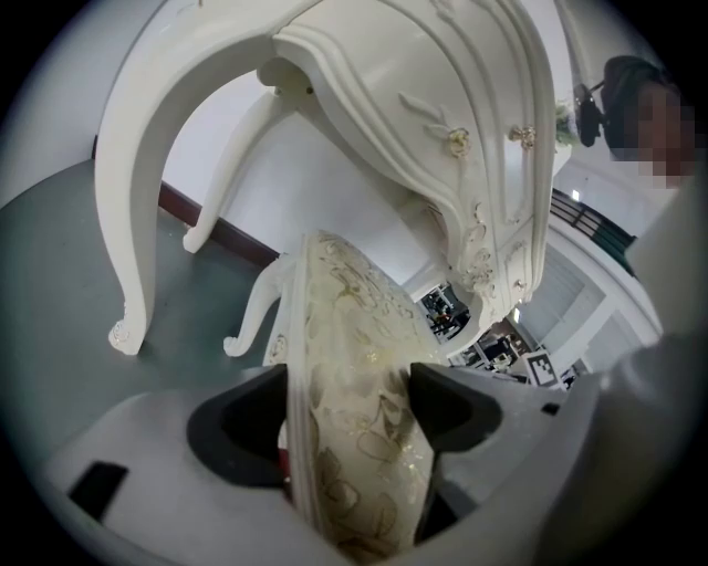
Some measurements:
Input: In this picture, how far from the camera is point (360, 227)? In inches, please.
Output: 25.0
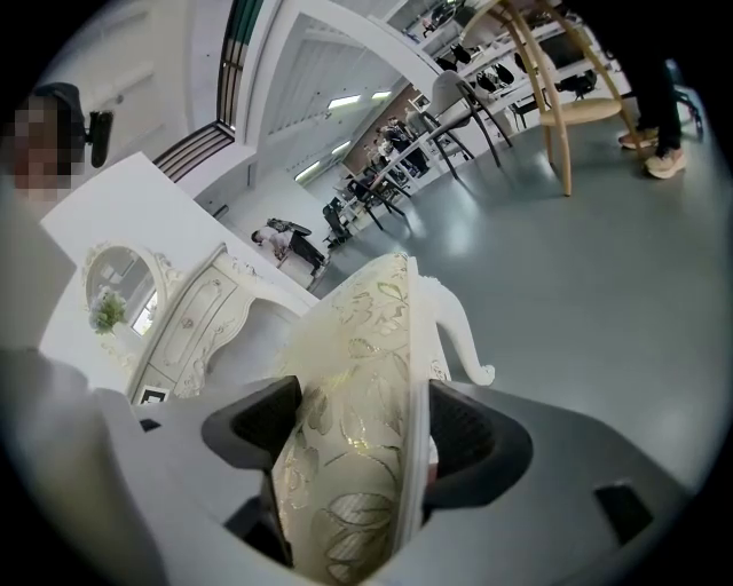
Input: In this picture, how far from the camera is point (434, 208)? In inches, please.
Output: 48.2
